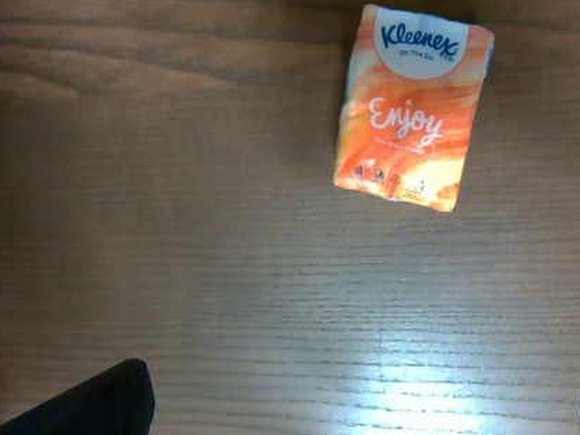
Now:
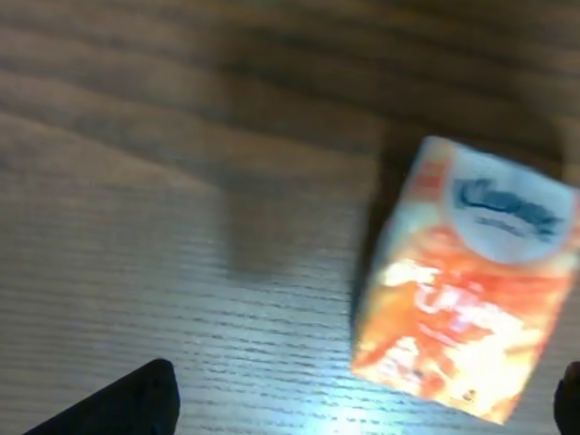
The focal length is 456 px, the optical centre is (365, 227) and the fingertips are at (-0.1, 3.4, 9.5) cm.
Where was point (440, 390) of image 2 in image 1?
[399, 185]
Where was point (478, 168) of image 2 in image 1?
[396, 18]
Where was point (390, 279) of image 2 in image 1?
[352, 110]
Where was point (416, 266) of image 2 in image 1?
[367, 98]
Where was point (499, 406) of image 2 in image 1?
[445, 193]
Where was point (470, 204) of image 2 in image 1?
[393, 43]
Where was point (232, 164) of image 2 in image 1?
[241, 64]
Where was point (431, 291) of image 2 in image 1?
[380, 114]
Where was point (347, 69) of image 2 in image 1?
out of view
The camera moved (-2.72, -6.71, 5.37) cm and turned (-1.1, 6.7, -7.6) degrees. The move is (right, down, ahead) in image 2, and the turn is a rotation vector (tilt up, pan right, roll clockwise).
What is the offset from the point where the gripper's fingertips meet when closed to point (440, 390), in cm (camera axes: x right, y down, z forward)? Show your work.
Match in image 1: (399, 185)
Lens distortion: small
Without the rotation = (399, 185) rotated by (1.1, -6.7, 7.6) degrees = (352, 178)
Disparity in y = 178 - 390 = -212 px
Pixels from centre = 178 - 227 = -49 px
Depth = (focal length × move down - pixels from centre × move ahead) / disparity = (456 × (-6.71) - (-49) × 5.37) / (-212) = (-3059.76 - (-263.13)) / (-212) = -2796.63 / (-212) = 13.2 cm
Right of the camera = (x - centre x) × depth / focal length = (440 - 365) × 13.2 / 456 = 2.2 cm
Down from the camera = (y - centre y) × depth / focal length = (390 - 227) × 13.2 / 456 = 4.7 cm
Offset = (right, down, depth) - fingertips = (2.2, 4.7, 13.2) - (-0.1, 3.4, 9.5) = (2.3, 1.3, 3.7) cm
Between the fingers? no
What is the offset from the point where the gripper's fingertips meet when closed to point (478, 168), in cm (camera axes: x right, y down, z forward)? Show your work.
Match in image 1: (396, 18)
Lens distortion: small
Without the rotation = (396, 18) rotated by (1.1, -6.7, 7.6) degrees = (371, 11)
Disparity in y = 11 - 168 = -157 px
Pixels from centre = 11 - 227 = -216 px
Depth = (focal length × move down - pixels from centre × move ahead) / disparity = (456 × (-6.71) - (-216) × 5.37) / (-157) = (-3059.76 - (-1159.92)) / (-157) = -1899.84 / (-157) = 12.1 cm
Right of the camera = (x - centre x) × depth / focal length = (478 - 365) × 12.1 / 456 = 3.0 cm
Down from the camera = (y - centre y) × depth / focal length = (168 - 227) × 12.1 / 456 = -1.6 cm
Offset = (right, down, depth) - fingertips = (3.0, -1.6, 12.1) - (-0.1, 3.4, 9.5) = (3.1, -5.0, 2.6) cm
Between the fingers? no
